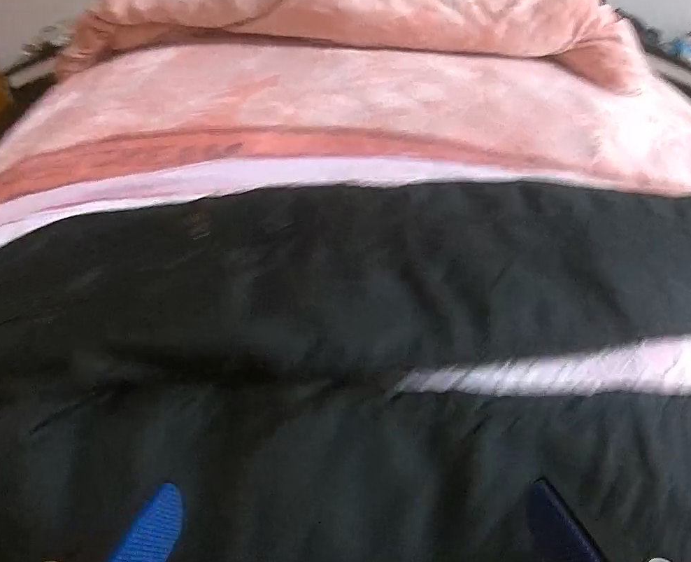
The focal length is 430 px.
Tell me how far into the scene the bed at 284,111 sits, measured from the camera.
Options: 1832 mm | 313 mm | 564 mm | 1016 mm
564 mm
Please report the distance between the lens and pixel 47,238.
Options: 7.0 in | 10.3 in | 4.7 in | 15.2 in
15.2 in
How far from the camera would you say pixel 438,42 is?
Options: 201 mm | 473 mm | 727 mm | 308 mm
727 mm
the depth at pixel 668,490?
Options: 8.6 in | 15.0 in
8.6 in
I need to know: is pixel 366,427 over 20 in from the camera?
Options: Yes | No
No
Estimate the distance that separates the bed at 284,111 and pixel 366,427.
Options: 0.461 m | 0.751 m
0.461 m
